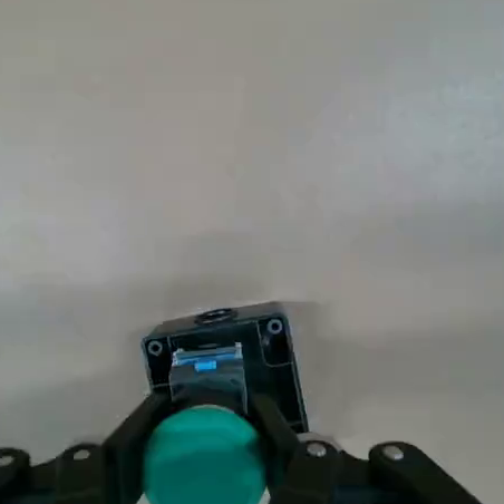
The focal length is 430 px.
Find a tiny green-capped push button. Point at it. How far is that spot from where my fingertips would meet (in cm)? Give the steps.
Where the fingertips would meet: at (211, 406), depth ≈ 15.6 cm
Tiny green-capped push button: at (203, 475), depth ≈ 12.7 cm
Forward = object depth - fingertip depth = 12.7 - 15.6 = -2.9 cm
Right of the fingertips ≈ -0.1 cm
Down from the fingertips ≈ 1.1 cm
Total distance = √(forward² + right² + down²) = √((-2.9)² + (-0.1)² + 1.1²) = 3.1 cm
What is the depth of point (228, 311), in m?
0.225
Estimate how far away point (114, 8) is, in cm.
22.7
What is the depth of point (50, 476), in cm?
10.1
